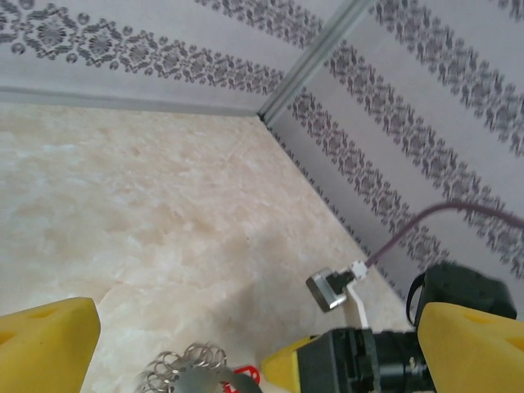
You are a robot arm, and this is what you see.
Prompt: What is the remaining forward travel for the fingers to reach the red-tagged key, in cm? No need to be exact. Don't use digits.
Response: Fifteen centimetres

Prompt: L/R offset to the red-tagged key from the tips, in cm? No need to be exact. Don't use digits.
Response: One centimetre left

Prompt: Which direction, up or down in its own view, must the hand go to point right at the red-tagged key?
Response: Down

